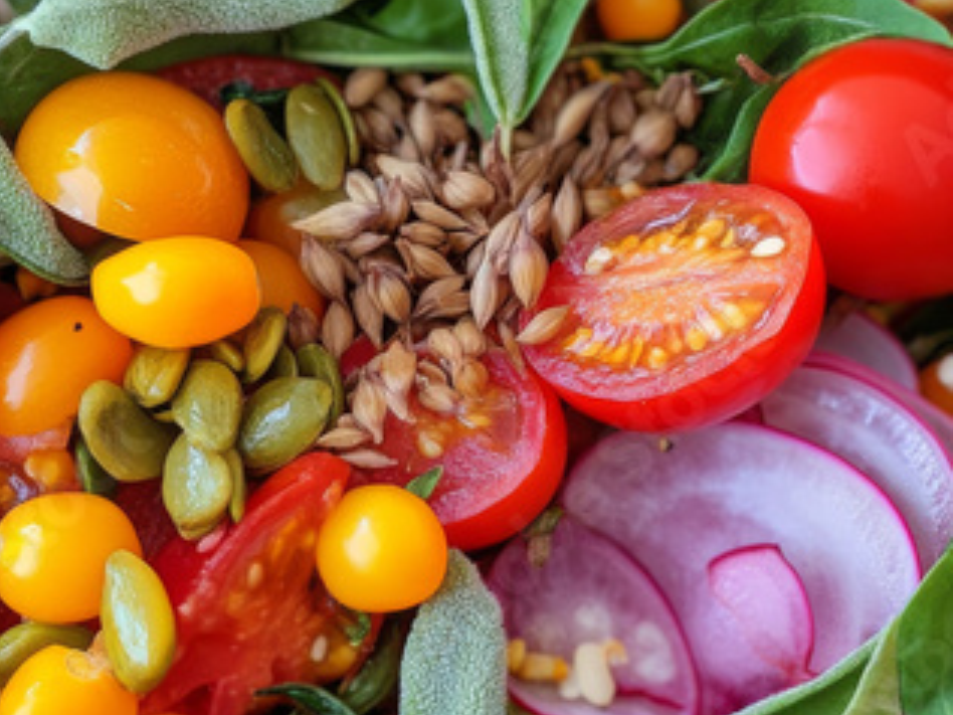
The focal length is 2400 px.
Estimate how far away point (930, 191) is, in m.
0.262
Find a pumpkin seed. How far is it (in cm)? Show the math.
Location: (137, 622)
Opposite edges: (128, 553), (146, 692)
Span in pixels = √((146 - 128)² + (692 - 553)²) = 140 px
Physical span ≈ 1.4 cm
Depth = focal length × physical span / span in pixels = 2400 × 1.4 / 140 = 24.0 cm
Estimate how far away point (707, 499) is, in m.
0.275
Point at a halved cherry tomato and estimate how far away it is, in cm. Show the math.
Location: (683, 306)
Opposite edges: (544, 375), (815, 242)
Span in pixels = √((815 - 544)² + (375 - 242)²) = 302 px
Physical span ≈ 3.3 cm
Depth = focal length × physical span / span in pixels = 2400 × 3.3 / 302 = 26.2 cm
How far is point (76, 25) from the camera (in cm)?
25.9
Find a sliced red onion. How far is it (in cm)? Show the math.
Location: (743, 514)
Opposite edges: (574, 472), (909, 595)
Span in pixels = √((909 - 574)² + (595 - 472)²) = 357 px
Physical span ≈ 4.0 cm
Depth = focal length × physical span / span in pixels = 2400 × 4.0 / 357 = 26.9 cm
